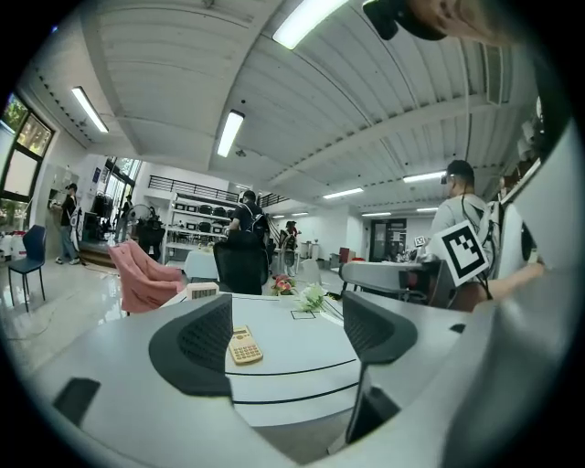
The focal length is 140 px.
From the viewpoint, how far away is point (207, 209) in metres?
2.996

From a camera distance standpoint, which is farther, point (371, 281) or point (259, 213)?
point (259, 213)

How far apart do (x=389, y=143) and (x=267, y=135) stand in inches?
86.19

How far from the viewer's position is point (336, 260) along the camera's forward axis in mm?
4661

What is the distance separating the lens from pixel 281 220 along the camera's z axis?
563.6 cm

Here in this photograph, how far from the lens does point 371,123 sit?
1.603 metres

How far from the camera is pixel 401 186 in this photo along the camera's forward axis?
3146mm

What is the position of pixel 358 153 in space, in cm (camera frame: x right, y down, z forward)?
(134.2, -151.8, 234.6)

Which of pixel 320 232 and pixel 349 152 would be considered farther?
pixel 320 232

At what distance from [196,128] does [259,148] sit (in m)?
1.265

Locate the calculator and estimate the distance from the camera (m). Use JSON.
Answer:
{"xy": [244, 345], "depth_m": 0.299}

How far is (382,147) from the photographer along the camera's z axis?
6.654ft

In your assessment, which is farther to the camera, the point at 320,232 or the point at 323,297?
the point at 320,232

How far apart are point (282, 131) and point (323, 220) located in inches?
142.77

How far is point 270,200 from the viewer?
18.713 ft

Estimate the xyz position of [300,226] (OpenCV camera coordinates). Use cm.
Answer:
(39.3, -15.8, 555.5)

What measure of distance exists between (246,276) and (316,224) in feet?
14.146

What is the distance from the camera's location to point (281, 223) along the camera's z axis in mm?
5657
